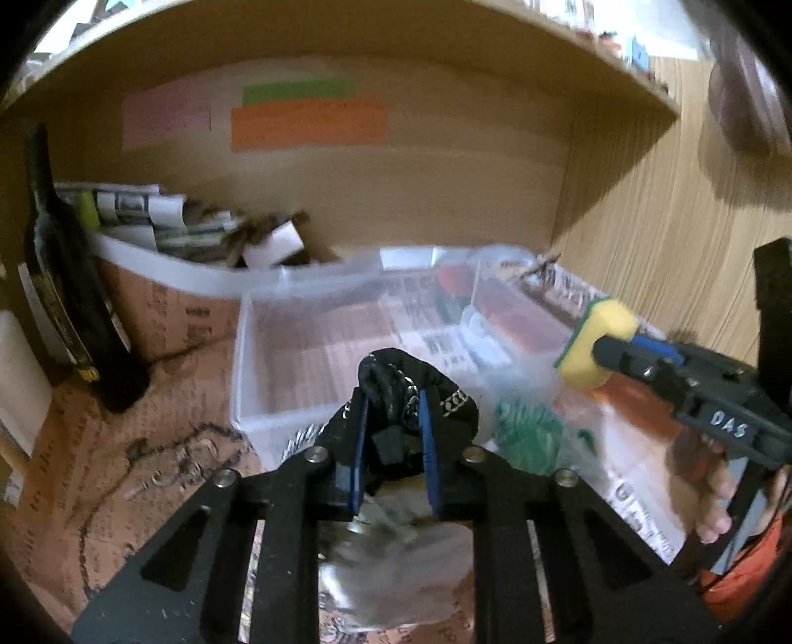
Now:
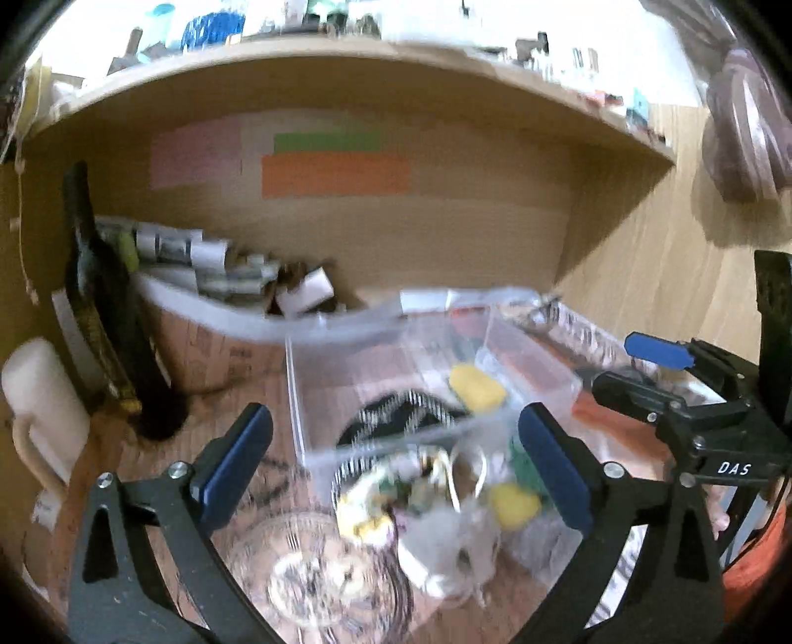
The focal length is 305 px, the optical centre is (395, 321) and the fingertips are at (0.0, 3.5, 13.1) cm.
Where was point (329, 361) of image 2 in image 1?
[296, 320]
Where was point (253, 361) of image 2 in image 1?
[212, 321]
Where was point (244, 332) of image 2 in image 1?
[200, 288]
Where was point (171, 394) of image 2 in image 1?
[131, 361]
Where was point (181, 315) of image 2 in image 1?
[136, 273]
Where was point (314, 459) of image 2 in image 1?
[260, 424]
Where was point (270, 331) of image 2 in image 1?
[228, 286]
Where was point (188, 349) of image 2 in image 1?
[146, 310]
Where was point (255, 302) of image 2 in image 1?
[219, 259]
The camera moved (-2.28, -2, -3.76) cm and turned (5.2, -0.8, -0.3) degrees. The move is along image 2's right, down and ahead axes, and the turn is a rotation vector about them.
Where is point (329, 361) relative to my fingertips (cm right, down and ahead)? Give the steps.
Same point in image 1: (296, 320)
Lens distortion: small
With the camera's turn undone = (296, 320) rotated by (-5.2, 0.8, 0.3) degrees = (300, 347)
Shift in x = 300 − 329 = -29 px
Pixels from centre = 300 − 395 = -95 px
Depth = (focal length × move right − pixels from centre × move ahead) / shift = (305 × (-2.28) − (-95) × (-3.76)) / (-29) = (-695.4 − 357.2) / (-29) = -1052.6 / (-29) = 36.3 cm
Right of the camera ≈ -8.0 cm
Down from the camera ≈ 4.9 cm
Offset = (right, down, depth) − fingertips = (-8.0, 4.9, 36.3) − (0.0, 3.5, 13.1) = (-8.0, 1.4, 23.2) cm
Between the fingers? no
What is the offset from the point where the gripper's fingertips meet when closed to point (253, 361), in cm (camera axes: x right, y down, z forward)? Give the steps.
Same point in image 1: (212, 321)
Lens distortion: too large to triangulate
Depth by eye ≈ 29.7 cm
Right of the camera ≈ -15.1 cm
Down from the camera ≈ 4.3 cm
Offset = (right, down, depth) − fingertips = (-15.1, 4.3, 29.7) − (0.0, 3.5, 13.1) = (-15.1, 0.8, 16.6) cm
Between the fingers? no
